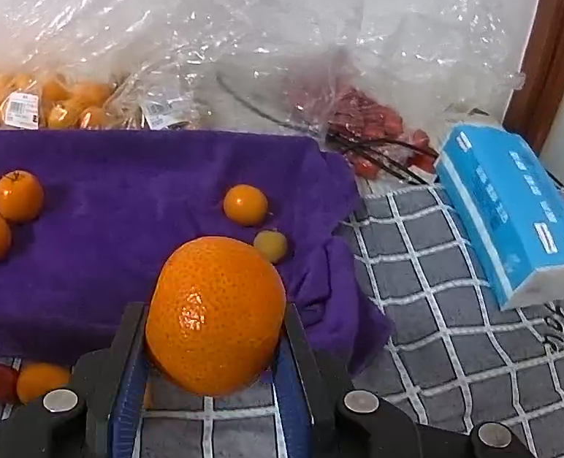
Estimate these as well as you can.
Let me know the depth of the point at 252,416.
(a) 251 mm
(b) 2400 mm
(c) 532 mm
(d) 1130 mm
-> (a)
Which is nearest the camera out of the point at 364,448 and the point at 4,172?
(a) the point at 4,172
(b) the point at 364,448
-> (b)
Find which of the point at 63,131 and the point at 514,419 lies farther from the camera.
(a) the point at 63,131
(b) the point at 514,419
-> (a)
